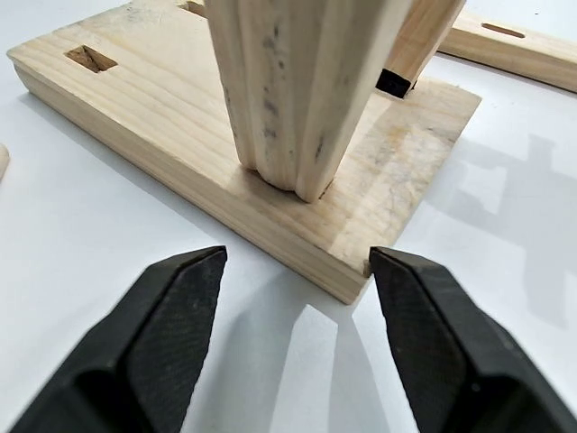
camera distance: point x=58, y=284 less than point x=268, y=88? (Y/N)
N

camera distance: point x=451, y=193 less than point x=184, y=267? (Y/N)
N

camera distance: point x=242, y=248 less than point x=157, y=28? (Y/N)
Y

I'm checking: point x=392, y=126 further than 0.21 m from the camera? (Y/N)
N

Using depth, how far is point x=58, y=284 from point x=392, y=126 (metres)? Round it. Leave out the unit.
0.16

What's the distance between point x=451, y=193 and point x=268, y=88 (metres)? Round it. Leave out the unit.
0.12

